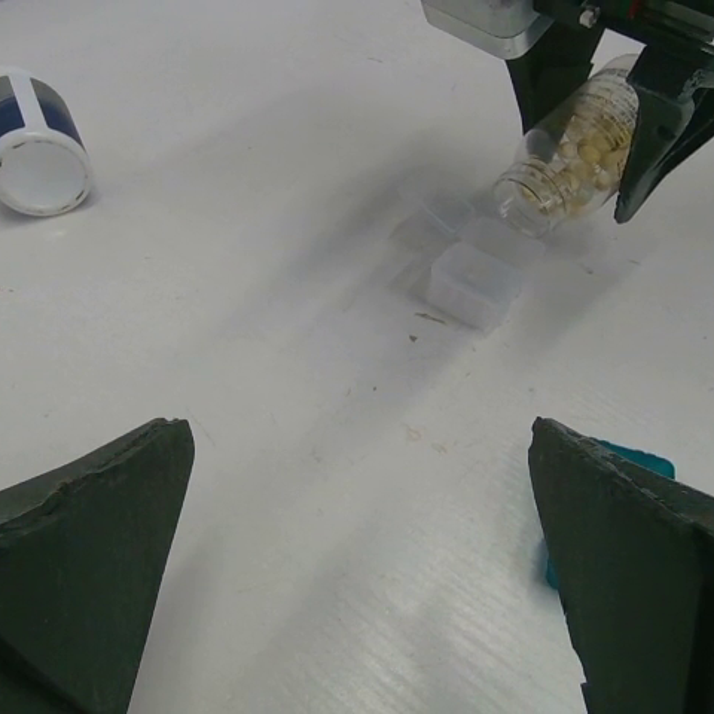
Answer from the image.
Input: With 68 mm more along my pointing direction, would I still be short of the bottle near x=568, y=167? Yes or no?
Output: yes
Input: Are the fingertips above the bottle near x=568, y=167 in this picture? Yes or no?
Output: No.
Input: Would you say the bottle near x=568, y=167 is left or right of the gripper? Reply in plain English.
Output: Right for the bottle near x=568, y=167.
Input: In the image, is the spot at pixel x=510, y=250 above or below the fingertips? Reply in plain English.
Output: In the image, the spot at pixel x=510, y=250 is above the fingertips.
